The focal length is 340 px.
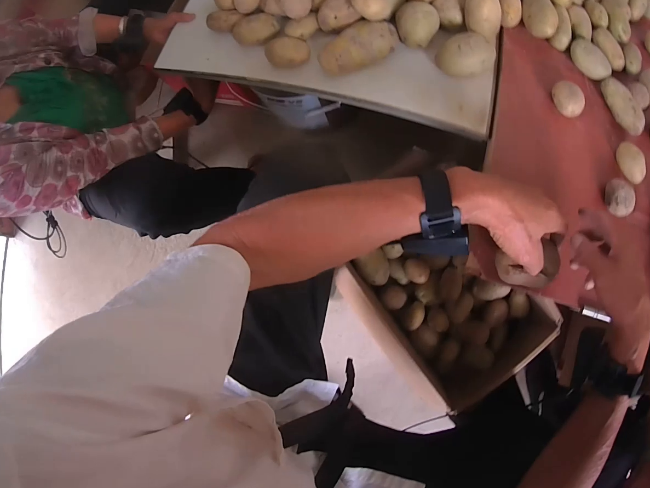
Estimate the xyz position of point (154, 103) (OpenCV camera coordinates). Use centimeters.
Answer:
(-53.0, -43.6, 88.7)

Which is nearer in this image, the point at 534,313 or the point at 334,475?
the point at 334,475

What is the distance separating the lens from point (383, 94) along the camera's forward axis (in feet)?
1.42

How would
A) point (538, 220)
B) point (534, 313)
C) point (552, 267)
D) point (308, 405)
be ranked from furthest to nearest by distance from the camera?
point (534, 313) > point (308, 405) > point (552, 267) > point (538, 220)

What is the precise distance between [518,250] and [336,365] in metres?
0.65

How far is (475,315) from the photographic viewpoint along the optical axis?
0.62 metres

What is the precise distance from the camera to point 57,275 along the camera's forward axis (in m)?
1.00

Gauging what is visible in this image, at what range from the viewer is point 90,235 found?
3.103ft

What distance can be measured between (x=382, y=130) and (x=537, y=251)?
67.7 centimetres

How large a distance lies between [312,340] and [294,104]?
477 millimetres

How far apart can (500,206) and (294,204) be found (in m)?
0.18

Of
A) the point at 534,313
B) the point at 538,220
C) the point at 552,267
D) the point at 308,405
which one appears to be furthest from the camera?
the point at 534,313

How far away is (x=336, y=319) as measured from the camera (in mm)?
826

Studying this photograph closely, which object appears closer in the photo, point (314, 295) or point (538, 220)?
point (538, 220)

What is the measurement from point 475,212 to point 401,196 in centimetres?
6.8

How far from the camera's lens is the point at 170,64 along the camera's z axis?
1.647 feet

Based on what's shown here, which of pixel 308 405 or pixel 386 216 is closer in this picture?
pixel 386 216

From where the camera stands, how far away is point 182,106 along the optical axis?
1.862 ft

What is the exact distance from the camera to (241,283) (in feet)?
0.89

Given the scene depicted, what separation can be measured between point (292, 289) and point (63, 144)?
44.0cm

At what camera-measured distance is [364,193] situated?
10.90 inches

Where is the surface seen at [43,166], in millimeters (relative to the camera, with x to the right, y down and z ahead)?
(-426, -109, 368)

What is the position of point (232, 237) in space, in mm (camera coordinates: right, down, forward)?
(-80, -5, 286)
